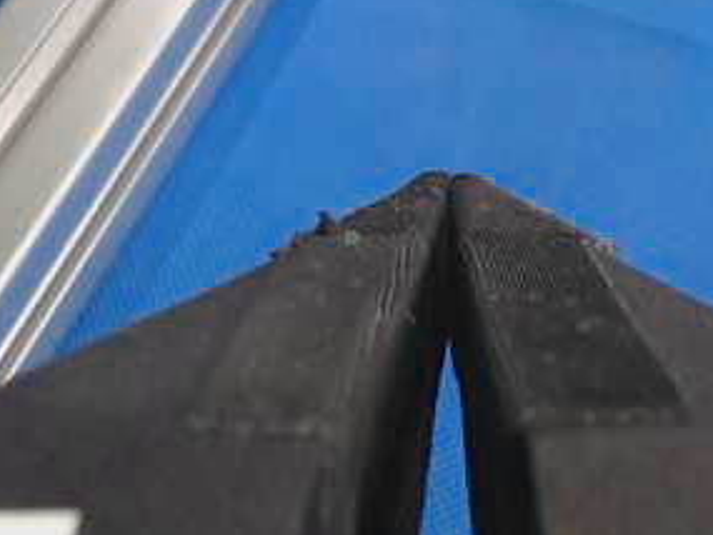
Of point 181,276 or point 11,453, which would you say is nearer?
point 11,453

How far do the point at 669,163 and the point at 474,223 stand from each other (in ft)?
0.526

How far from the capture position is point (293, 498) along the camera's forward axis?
72mm

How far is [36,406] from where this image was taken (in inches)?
3.21

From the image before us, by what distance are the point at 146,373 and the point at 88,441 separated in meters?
0.011

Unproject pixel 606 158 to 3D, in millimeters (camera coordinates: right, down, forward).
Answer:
(45, -19, 282)

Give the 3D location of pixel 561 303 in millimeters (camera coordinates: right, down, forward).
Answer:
(13, 2, 101)

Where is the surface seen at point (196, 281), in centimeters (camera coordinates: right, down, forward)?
(-2.7, 0.2, 26.7)

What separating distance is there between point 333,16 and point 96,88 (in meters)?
0.057

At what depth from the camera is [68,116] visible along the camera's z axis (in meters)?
0.261

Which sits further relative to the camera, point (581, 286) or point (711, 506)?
point (581, 286)

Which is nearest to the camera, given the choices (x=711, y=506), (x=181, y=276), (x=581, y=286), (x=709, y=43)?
(x=711, y=506)

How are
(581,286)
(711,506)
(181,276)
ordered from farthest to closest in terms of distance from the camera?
(181,276), (581,286), (711,506)

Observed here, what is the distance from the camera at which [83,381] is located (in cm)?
8.6

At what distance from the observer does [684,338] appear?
92 mm

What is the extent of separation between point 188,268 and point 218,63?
4.2 centimetres

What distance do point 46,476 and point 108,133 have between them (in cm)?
18.7

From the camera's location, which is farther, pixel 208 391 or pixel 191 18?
pixel 191 18

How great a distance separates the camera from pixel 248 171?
11.06 inches

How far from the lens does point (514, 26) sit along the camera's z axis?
0.301 meters

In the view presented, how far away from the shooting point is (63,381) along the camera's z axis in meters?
0.086

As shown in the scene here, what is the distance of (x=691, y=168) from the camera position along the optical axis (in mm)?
281

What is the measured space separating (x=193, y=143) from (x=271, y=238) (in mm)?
26
